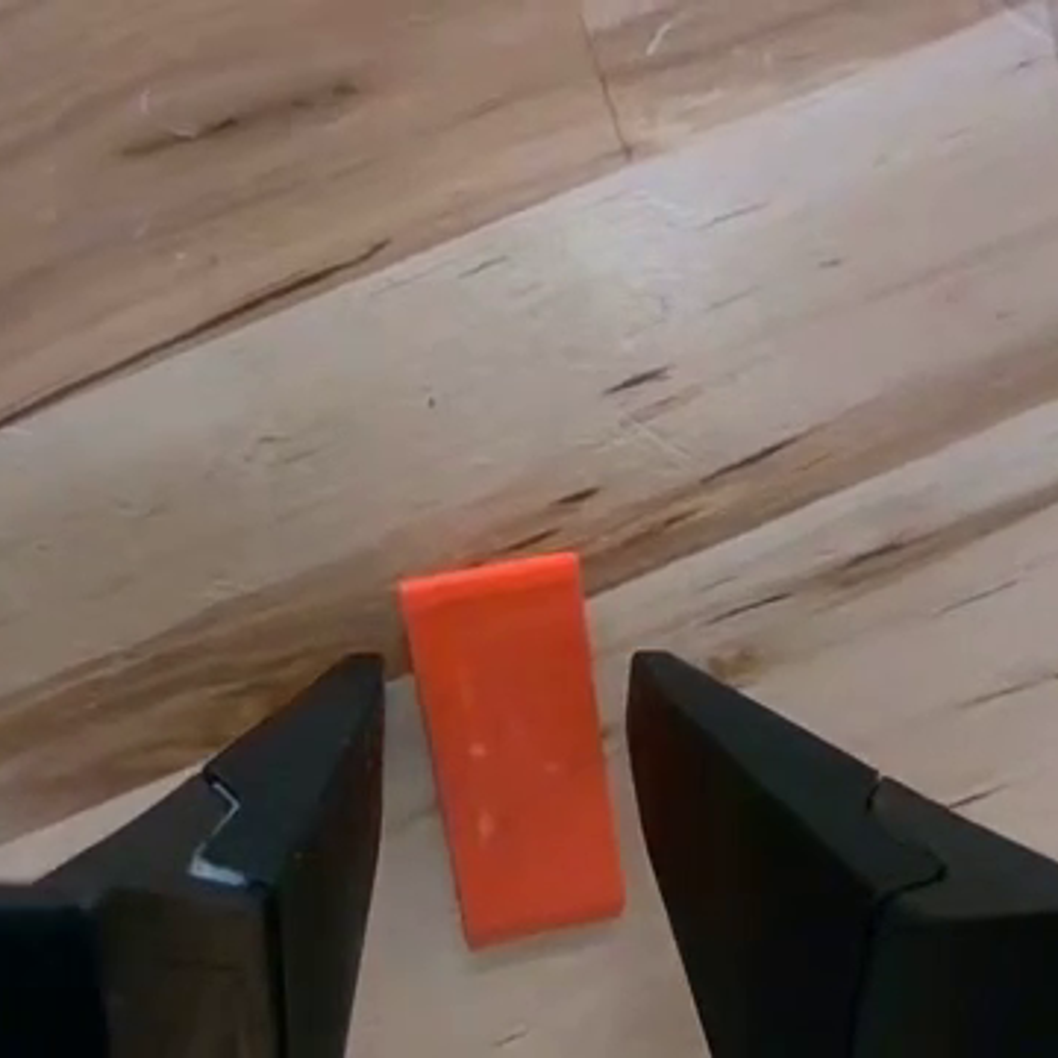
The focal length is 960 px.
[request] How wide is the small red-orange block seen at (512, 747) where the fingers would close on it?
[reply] For the small red-orange block seen at (512, 747), the width is 2.0 centimeters.
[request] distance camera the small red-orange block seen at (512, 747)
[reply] From the viewpoint of this photo, the small red-orange block seen at (512, 747) is 11.3 centimeters away.
